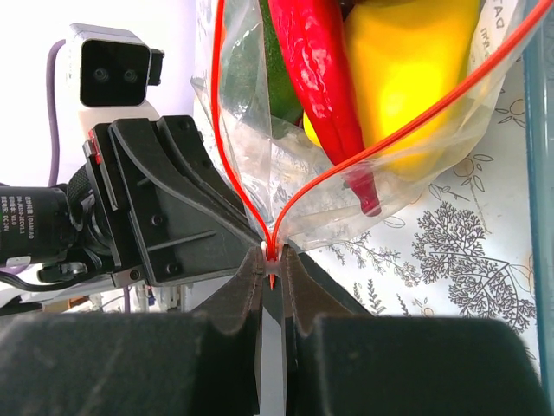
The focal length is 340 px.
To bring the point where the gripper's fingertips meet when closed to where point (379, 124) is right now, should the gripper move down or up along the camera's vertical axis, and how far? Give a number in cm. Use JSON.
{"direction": "up", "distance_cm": 5.5}

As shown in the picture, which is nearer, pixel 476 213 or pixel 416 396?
pixel 416 396

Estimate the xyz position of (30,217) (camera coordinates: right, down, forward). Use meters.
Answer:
(-0.162, 0.004, 0.221)

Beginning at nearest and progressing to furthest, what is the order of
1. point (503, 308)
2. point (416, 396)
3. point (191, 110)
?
point (416, 396), point (503, 308), point (191, 110)

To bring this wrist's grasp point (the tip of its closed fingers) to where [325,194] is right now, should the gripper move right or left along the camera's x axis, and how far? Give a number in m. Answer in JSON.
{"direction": "right", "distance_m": 0.023}

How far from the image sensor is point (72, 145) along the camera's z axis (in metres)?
0.600

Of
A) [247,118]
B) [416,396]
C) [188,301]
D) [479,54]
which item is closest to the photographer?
[416,396]

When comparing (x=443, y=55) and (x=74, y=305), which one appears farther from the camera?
(x=74, y=305)

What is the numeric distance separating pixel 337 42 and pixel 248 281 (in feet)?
0.301

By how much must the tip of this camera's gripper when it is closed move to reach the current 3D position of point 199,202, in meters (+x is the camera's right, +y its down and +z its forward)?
(-0.039, -0.024, 0.026)

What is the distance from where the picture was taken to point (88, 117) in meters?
0.203

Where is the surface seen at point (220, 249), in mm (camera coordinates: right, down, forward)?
(-30, 19, 176)

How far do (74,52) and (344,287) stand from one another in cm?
26.6

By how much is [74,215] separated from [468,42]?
0.253 m

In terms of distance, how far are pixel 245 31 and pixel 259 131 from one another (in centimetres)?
4.1

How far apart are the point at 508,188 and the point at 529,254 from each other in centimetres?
3.6

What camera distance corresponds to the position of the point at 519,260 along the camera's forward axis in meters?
0.180

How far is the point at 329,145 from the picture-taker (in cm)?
14.3

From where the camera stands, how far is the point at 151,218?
194mm

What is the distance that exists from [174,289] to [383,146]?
920 millimetres

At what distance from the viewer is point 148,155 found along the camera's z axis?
18.9 centimetres

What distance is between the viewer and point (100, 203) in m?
0.200

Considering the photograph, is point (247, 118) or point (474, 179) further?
point (474, 179)

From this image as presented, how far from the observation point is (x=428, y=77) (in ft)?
0.413

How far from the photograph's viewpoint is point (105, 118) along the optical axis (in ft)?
0.686

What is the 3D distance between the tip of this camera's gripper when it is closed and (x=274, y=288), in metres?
0.299

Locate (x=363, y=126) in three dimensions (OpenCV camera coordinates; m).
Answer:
(0.036, -0.035, 0.142)
